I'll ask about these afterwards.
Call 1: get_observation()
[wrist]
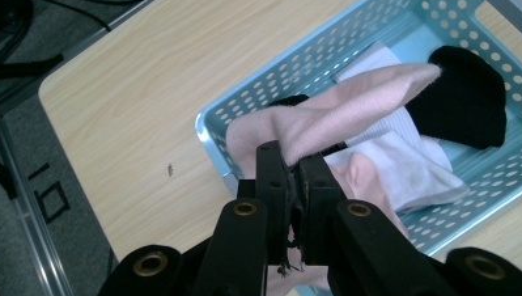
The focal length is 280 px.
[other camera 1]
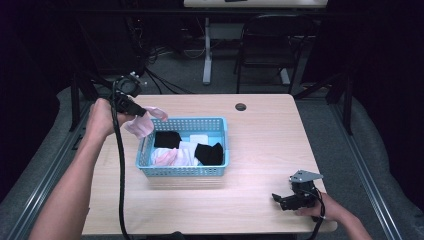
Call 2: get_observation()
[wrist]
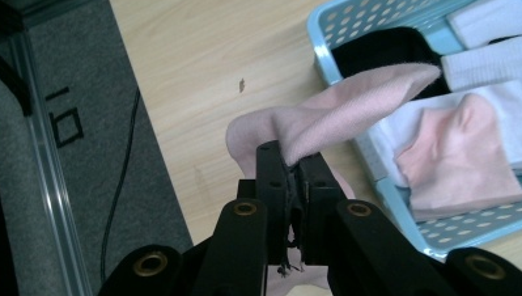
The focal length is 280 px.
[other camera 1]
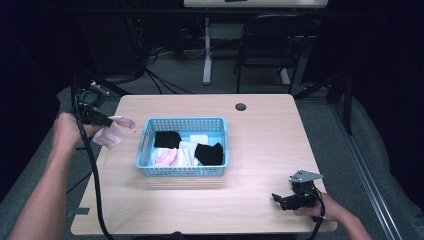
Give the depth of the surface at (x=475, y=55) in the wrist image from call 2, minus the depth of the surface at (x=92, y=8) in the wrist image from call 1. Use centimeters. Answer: -94
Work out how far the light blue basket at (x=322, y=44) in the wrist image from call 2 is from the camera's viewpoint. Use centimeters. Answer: 23
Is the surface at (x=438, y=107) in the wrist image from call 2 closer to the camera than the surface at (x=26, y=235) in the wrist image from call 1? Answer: yes
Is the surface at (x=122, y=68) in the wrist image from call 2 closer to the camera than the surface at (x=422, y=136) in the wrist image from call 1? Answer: no
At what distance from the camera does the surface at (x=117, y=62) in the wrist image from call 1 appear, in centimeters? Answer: 39
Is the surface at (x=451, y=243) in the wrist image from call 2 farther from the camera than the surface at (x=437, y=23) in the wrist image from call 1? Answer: no
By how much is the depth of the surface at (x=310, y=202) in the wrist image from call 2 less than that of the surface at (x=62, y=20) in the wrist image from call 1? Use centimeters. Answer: 115
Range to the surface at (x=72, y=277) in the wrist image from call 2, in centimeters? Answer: 95
